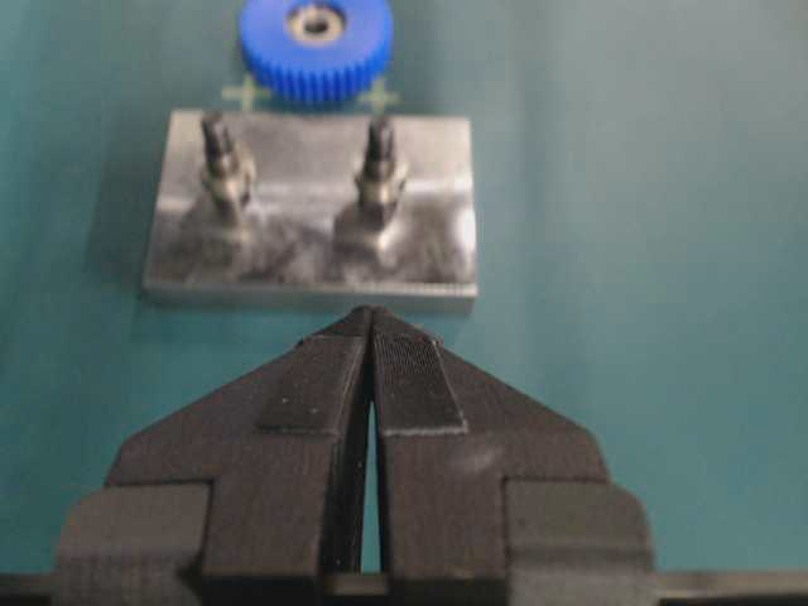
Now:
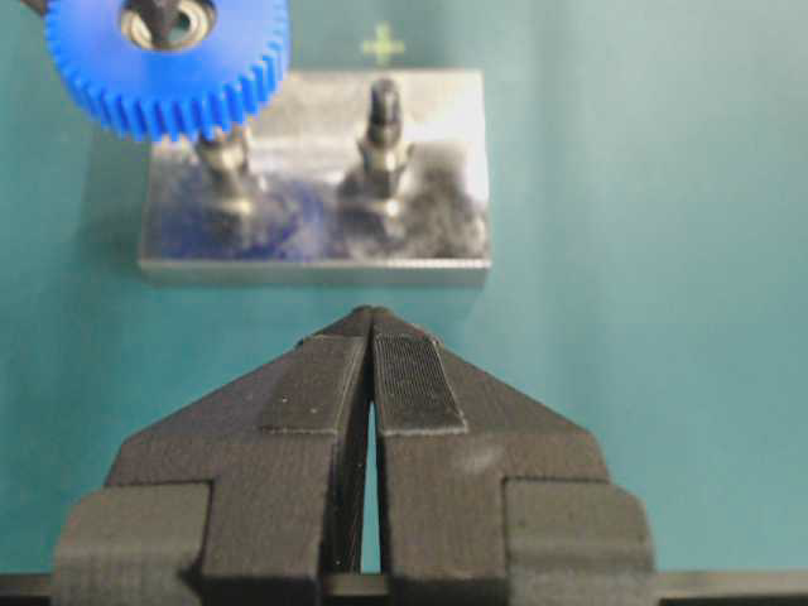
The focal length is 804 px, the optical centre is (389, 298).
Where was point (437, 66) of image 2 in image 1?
[428, 116]
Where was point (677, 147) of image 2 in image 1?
[650, 193]
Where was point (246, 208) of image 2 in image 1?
[247, 236]
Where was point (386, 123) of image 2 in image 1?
[382, 158]
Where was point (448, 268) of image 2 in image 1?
[437, 294]
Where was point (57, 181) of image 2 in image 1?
[67, 209]
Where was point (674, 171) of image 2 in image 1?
[648, 214]
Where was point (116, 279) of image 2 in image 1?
[120, 301]
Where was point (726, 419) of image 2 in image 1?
[699, 443]
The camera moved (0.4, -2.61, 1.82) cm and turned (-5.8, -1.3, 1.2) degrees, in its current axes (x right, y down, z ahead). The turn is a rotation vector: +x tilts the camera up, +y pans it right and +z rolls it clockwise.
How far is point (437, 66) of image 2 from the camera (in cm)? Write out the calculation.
Same point in image 1: (428, 116)
Lens distortion: small
Without the rotation = (428, 116) rotated by (5.8, 1.3, -1.2) degrees = (443, 27)
Disparity in y = 27 - 66 = -39 px
Pixels from centre = 27 - 298 = -271 px
Depth = (focal length × move down - pixels from centre × move ahead) / disparity = (804 × (-2.61) - (-271) × 1.82) / (-39) = (-2098.44 - (-493.22)) / (-39) = -1605.22 / (-39) = 41.2 cm
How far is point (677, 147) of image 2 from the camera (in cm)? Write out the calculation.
Same point in image 1: (650, 193)
Lens distortion: small
Without the rotation = (650, 193) rotated by (5.8, 1.3, -1.2) degrees = (672, 102)
Disparity in y = 102 - 147 = -45 px
Pixels from centre = 102 - 298 = -196 px
Depth = (focal length × move down - pixels from centre × move ahead) / disparity = (804 × (-2.61) - (-196) × 1.82) / (-45) = (-2098.44 - (-356.72)) / (-45) = -1741.72 / (-45) = 38.7 cm
